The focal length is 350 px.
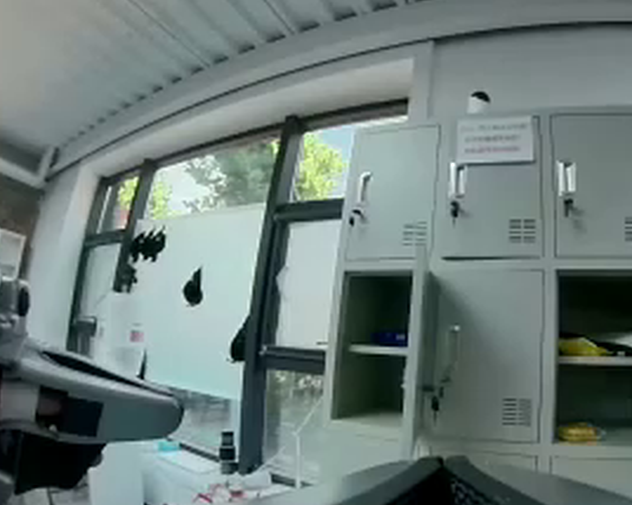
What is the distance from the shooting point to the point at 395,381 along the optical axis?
3.929 ft

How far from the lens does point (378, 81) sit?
6.273ft

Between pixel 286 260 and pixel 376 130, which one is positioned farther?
pixel 286 260

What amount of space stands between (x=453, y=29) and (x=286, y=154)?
121.8 cm

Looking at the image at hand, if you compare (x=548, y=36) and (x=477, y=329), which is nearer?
(x=477, y=329)

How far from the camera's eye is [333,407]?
0.93 metres

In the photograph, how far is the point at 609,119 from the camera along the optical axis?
2.321 feet

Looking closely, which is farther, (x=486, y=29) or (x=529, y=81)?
(x=486, y=29)

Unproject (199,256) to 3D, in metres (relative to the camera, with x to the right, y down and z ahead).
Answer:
(-0.816, 0.019, 2.625)

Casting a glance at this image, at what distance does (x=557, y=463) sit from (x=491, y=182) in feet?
2.38

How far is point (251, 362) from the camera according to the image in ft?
6.54

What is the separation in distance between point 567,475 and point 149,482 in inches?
91.68

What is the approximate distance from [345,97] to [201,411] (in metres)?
2.11

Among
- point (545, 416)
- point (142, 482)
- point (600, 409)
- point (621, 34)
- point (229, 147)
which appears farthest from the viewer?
point (229, 147)

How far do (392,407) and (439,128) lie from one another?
922mm

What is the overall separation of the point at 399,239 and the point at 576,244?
467mm

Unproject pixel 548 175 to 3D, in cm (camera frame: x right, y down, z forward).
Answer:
(57.0, -21.3, 76.7)

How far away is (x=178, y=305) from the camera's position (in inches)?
103.73

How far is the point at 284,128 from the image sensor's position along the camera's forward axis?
2396 millimetres

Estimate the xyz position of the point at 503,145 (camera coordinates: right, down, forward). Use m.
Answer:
(0.483, -0.305, 0.855)

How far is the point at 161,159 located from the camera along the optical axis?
10.900ft

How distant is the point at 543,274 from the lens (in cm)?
71.4

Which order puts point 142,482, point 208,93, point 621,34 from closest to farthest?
1. point 621,34
2. point 142,482
3. point 208,93
